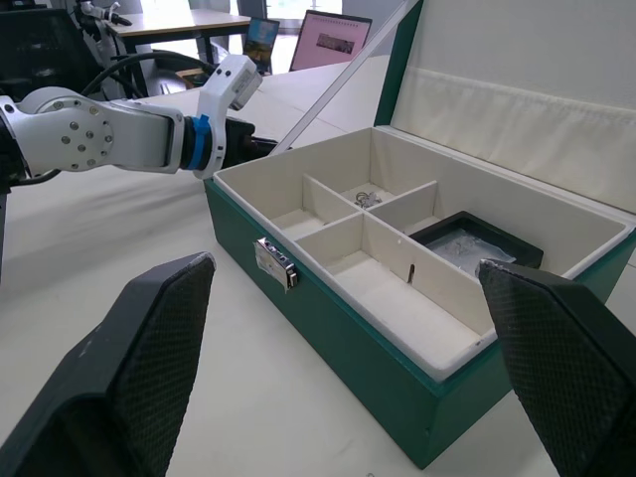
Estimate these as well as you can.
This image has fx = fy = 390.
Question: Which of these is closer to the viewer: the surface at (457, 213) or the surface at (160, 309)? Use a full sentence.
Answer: From the camera's viewpoint, the closer of the surface at (457, 213) and the surface at (160, 309) is the surface at (160, 309).

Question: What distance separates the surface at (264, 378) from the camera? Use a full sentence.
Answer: Along the camera's viewing axis, the surface at (264, 378) is 21.7 cm out.

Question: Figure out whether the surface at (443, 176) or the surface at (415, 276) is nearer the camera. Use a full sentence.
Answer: Measured from the camera, the closer of the surface at (415, 276) and the surface at (443, 176) is the surface at (415, 276).

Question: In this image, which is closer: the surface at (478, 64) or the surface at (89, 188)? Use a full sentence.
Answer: Of the surface at (89, 188) and the surface at (478, 64), the one nearer the lens is the surface at (478, 64).

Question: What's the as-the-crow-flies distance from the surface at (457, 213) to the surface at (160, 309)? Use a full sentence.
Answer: Going straight from the surface at (457, 213) to the surface at (160, 309) covers 27.8 cm.

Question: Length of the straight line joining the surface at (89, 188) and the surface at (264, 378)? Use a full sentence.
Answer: The surface at (264, 378) lies at a distance from the surface at (89, 188) of about 33.4 cm.

